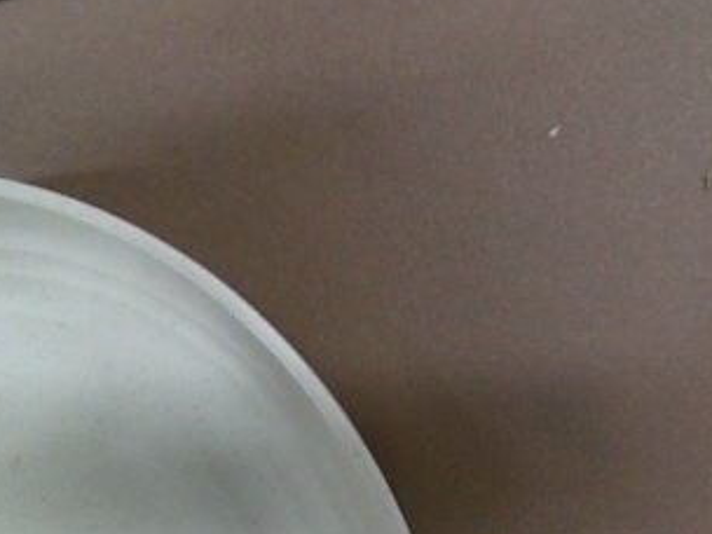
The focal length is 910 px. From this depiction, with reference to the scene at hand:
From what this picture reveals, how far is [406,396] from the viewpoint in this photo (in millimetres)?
171

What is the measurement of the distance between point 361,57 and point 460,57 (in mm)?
19

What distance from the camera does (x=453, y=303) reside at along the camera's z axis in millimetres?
169

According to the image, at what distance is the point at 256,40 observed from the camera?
17.9cm

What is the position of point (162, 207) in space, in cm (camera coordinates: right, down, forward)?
(-3.7, -1.1, 18.4)

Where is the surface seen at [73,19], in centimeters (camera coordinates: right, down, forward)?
(-5.4, -4.8, 18.9)

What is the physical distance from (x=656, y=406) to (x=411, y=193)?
0.060m

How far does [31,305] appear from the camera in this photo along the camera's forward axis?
0.598 feet

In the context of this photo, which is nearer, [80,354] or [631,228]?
[631,228]

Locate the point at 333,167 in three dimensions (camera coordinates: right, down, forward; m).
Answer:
(-0.004, -0.019, 0.175)

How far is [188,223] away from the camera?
183mm

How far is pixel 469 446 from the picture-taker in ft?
0.551

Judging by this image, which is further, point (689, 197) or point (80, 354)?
point (80, 354)

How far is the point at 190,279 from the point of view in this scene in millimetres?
166

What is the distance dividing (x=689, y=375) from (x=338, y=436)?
64 millimetres

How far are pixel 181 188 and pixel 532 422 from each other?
0.081 m

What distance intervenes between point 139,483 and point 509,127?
99mm

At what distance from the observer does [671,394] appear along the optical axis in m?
0.158

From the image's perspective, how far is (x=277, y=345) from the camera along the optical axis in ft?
0.548

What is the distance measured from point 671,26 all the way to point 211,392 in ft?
0.353
